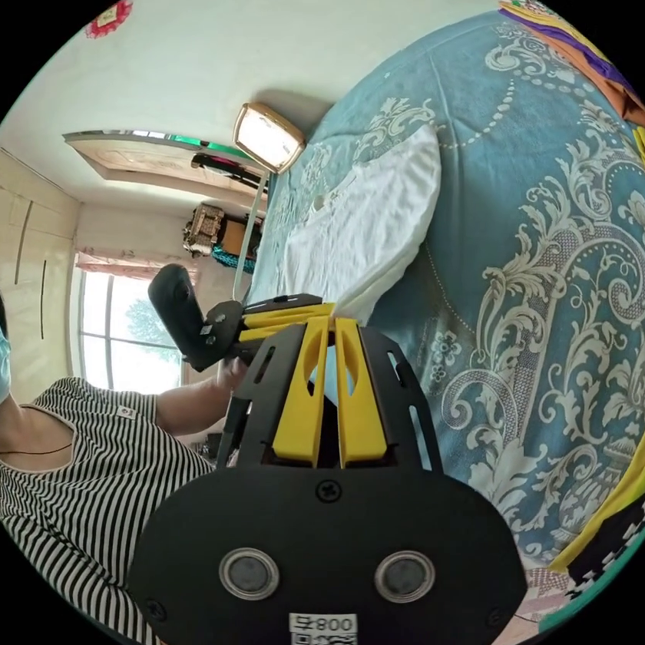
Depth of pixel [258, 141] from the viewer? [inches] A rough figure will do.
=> About 37 inches
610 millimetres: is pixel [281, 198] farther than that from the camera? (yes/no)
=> Yes
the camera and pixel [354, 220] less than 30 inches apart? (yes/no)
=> Yes
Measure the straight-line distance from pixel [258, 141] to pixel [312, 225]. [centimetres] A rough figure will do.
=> About 86 centimetres
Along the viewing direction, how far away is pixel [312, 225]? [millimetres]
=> About 617 millimetres
